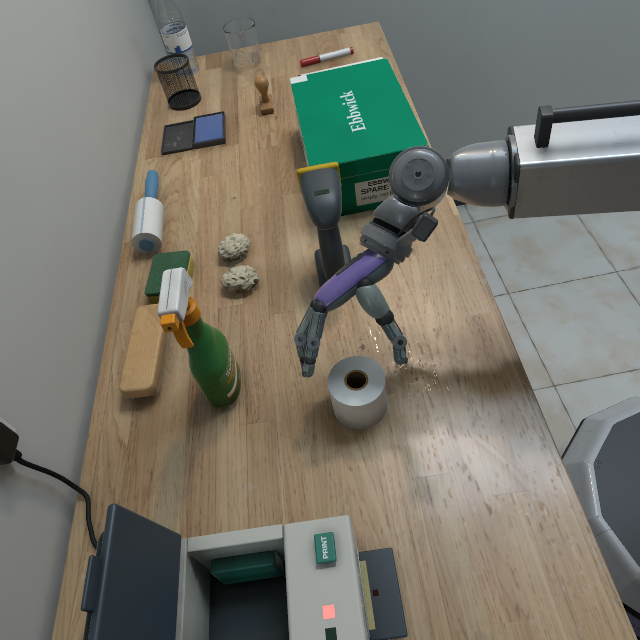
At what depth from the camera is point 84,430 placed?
775 mm

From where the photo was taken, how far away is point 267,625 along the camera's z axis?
56.6cm

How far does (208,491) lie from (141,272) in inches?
17.39

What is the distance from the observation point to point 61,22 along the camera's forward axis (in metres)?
0.937

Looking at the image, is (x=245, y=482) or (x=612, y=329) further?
(x=612, y=329)

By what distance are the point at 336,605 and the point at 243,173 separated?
2.748 feet

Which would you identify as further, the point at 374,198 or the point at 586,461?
the point at 586,461

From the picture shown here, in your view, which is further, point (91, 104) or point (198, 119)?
point (198, 119)

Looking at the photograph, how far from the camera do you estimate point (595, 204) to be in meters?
0.581

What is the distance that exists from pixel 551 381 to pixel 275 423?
1.269m

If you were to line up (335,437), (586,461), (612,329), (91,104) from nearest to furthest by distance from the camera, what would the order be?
1. (335,437)
2. (91,104)
3. (586,461)
4. (612,329)

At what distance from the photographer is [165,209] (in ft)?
3.444

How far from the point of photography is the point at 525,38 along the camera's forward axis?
1.755 metres

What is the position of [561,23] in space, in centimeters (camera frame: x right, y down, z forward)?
(78.6, -96.5, 172.9)

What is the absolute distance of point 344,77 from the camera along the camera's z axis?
1041 millimetres

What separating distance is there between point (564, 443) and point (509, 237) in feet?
2.881

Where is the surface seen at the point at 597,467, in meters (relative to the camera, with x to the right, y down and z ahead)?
(0.667, 0.355, 1.278)

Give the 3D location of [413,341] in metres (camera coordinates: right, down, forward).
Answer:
(0.137, 0.031, 0.778)

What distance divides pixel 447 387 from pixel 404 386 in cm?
5.8

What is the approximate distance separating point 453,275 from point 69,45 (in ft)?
2.600

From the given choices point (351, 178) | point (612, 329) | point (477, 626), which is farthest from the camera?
point (612, 329)

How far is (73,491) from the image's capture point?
28.32 inches

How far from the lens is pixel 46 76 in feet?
2.778
